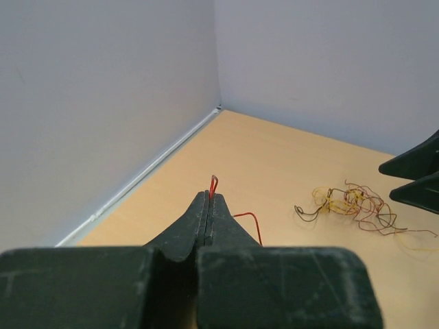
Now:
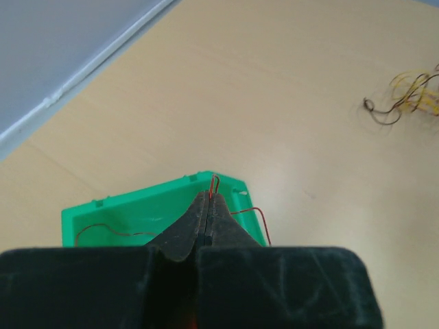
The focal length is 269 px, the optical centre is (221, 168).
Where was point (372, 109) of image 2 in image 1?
[302, 212]
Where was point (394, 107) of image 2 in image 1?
[317, 210]
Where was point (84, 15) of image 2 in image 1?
[121, 165]
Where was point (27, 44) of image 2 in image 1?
[88, 185]
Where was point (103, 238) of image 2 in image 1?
hidden
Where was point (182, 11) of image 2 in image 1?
[181, 155]
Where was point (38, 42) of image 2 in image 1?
[93, 183]
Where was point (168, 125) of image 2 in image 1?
hidden
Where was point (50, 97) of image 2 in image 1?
[95, 214]
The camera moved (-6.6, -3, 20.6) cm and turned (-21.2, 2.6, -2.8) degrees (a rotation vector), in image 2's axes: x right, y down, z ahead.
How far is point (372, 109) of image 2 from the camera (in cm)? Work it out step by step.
Match in image 1: (302, 212)
Lens distortion: small
Without the rotation = (302, 212) rotated by (21.2, -2.6, 2.8) degrees = (289, 115)
Disparity in x = 289 − 372 = -83 px
Pixels from centre = 289 − 221 = 68 px
Depth = (focal length × move right − pixels from centre × move ahead) ÷ disparity = (269 × (-6.6) − 68 × 20.6) ÷ (-83) = (-1775.4 − 1400.8) ÷ (-83) = -3176.2 ÷ (-83) = 38.3 cm
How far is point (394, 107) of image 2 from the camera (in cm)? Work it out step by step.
Match in image 1: (317, 210)
Lens distortion: small
Without the rotation = (317, 210) rotated by (21.2, -2.6, 2.8) degrees = (304, 114)
Disparity in x = 304 − 394 = -90 px
Pixels from centre = 304 − 221 = 83 px
Depth = (focal length × move right − pixels from centre × move ahead) ÷ disparity = (269 × (-6.6) − 83 × 20.6) ÷ (-90) = (-1775.4 − 1709.8) ÷ (-90) = -3485.2 ÷ (-90) = 38.7 cm
